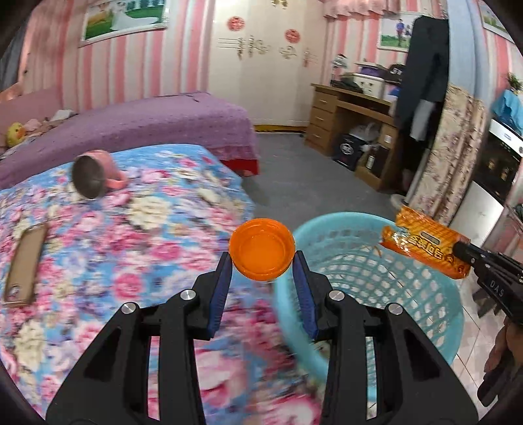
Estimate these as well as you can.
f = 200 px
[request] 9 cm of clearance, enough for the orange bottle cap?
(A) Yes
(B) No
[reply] A
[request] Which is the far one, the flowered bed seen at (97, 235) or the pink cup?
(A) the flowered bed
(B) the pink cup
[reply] B
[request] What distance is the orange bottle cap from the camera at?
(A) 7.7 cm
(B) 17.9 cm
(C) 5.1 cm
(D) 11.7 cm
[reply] D
